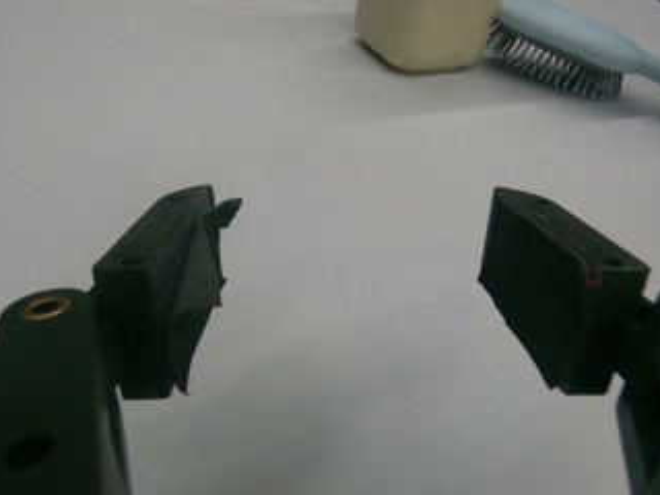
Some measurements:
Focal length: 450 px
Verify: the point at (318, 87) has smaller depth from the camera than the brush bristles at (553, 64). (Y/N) Y
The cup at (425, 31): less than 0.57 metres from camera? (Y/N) Y
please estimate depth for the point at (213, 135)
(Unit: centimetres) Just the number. 23.6
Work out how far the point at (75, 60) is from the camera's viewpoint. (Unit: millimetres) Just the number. 275
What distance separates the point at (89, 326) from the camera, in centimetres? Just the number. 6.8
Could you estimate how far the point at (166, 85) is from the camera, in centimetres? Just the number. 26.6
